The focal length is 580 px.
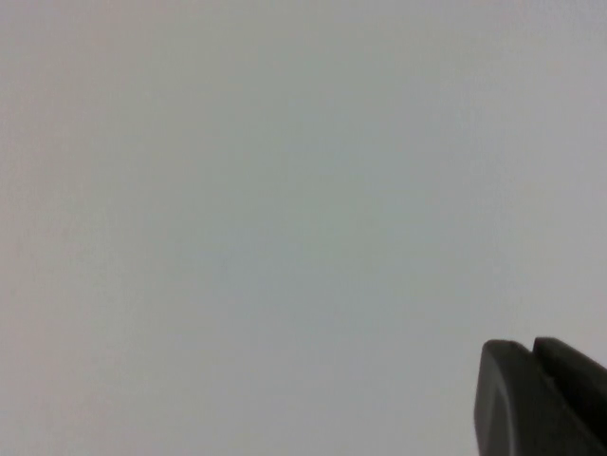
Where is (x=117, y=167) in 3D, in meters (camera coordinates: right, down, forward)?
(-0.131, -0.046, 0.404)

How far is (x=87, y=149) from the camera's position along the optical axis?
0.403m

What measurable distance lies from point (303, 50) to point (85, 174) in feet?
0.567

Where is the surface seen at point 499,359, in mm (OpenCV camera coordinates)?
(35, 23, 105)

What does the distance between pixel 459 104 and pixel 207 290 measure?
8.49 inches

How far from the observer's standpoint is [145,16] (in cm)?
39.5

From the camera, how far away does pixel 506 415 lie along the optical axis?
95 mm

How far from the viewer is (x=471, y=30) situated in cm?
39.0

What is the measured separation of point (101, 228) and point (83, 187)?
0.031m

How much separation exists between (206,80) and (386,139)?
13.0 centimetres

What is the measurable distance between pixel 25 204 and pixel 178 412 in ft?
0.596

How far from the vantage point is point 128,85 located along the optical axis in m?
0.399

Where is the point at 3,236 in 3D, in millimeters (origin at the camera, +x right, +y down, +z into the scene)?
(-212, 2, 409)

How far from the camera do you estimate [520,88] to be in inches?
15.43

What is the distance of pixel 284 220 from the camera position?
1.318ft

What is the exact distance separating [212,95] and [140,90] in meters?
0.050

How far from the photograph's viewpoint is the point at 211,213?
1.324 ft

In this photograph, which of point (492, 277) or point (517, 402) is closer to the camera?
point (517, 402)

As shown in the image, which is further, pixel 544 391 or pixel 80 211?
pixel 80 211

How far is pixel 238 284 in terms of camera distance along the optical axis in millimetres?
406

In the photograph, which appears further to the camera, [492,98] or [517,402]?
[492,98]
